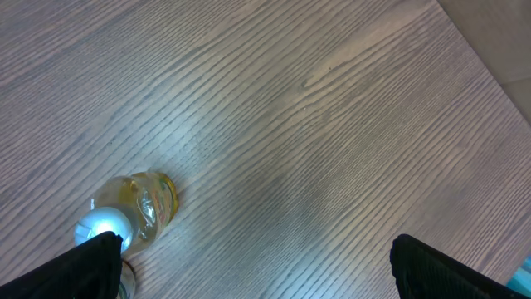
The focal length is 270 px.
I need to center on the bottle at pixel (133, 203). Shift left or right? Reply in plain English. For the bottle at pixel (133, 203), it's left.
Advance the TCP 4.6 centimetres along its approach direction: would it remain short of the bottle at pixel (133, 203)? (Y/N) Y.
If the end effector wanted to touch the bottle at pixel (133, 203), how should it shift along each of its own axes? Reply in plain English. The gripper should go 9.1 centimetres left, 4.2 centimetres down and 8.3 centimetres forward.
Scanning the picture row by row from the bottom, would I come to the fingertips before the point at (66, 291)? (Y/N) N.
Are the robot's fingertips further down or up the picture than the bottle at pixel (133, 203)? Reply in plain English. In the picture, the robot's fingertips appear further down.
